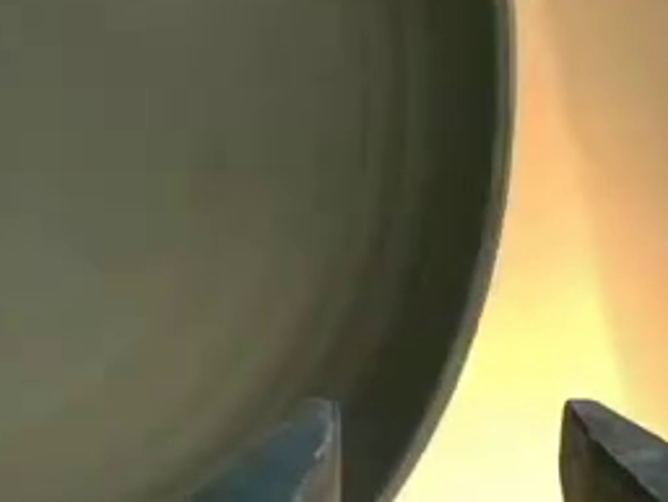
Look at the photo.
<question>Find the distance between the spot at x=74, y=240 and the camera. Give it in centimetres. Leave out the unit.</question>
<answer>16.3</answer>
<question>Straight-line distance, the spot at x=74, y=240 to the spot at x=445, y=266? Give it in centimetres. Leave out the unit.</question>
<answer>7.1</answer>
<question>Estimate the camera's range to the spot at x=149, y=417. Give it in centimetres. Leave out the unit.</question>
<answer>17.0</answer>
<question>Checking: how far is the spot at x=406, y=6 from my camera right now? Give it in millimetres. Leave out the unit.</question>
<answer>139</answer>
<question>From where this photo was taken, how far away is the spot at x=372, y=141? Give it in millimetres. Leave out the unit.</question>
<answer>146</answer>
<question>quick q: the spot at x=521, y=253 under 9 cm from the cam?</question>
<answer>No</answer>
